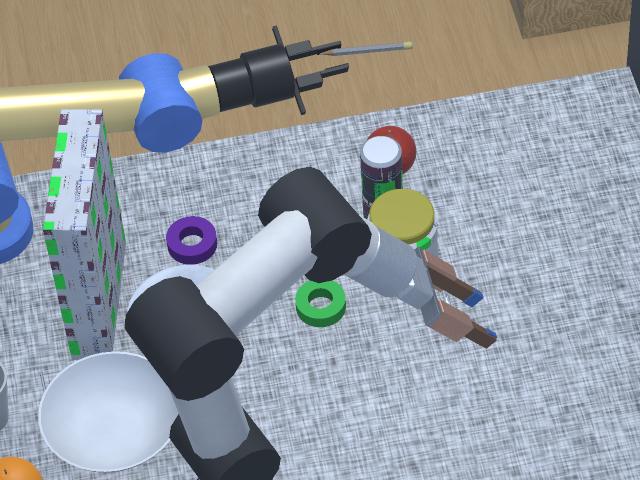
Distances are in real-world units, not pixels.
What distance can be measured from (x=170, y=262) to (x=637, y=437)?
2.135ft

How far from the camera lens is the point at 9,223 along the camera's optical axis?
3.12 metres

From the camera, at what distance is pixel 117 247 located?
3.06m

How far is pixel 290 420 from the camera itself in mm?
2950

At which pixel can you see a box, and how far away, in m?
[85,232], 2.809 m

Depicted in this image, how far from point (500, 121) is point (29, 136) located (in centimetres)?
65.7

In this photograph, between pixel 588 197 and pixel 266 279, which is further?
pixel 588 197

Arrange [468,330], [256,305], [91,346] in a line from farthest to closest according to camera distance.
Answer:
[91,346], [468,330], [256,305]

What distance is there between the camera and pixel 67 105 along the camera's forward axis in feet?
9.78

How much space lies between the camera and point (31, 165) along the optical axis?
421.6 cm

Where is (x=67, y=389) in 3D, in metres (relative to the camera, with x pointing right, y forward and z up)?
(-0.313, 2.961, -0.186)

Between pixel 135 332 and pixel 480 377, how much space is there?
0.60m

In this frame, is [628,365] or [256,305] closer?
[256,305]

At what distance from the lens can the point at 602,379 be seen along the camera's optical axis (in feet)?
9.73

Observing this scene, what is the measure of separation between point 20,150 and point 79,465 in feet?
4.74

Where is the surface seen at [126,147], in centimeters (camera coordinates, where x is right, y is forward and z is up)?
(-34.3, 423.2, 16.4)

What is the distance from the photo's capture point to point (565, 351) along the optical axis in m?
2.99

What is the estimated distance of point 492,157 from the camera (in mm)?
3194

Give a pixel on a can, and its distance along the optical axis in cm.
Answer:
(379, 169), 302.6 cm
